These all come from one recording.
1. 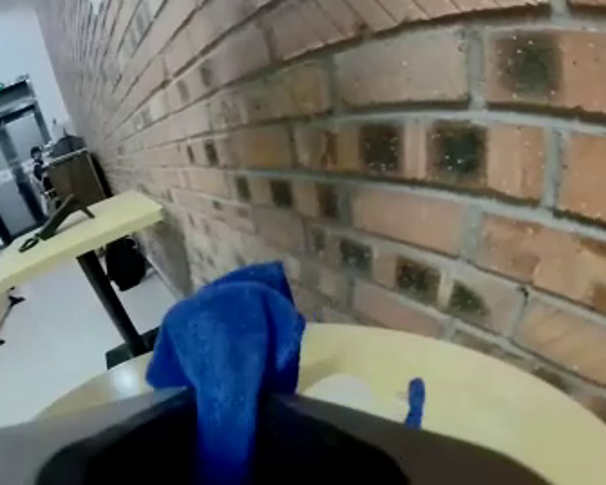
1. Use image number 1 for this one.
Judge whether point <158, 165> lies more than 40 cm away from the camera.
yes
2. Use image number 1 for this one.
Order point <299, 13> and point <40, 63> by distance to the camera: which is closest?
point <299, 13>
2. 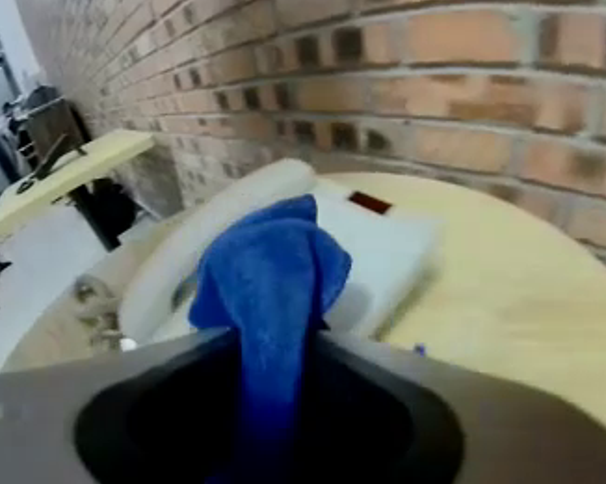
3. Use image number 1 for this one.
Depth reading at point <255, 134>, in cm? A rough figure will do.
37
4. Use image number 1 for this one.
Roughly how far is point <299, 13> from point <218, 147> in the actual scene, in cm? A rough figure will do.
28
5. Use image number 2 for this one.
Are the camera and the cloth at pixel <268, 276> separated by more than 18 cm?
no
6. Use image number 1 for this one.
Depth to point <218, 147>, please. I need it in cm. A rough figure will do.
46
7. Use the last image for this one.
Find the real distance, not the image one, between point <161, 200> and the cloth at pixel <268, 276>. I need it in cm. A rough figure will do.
153
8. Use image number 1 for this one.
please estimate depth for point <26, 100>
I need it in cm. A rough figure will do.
296
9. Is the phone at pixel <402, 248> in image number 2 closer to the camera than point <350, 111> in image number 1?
yes
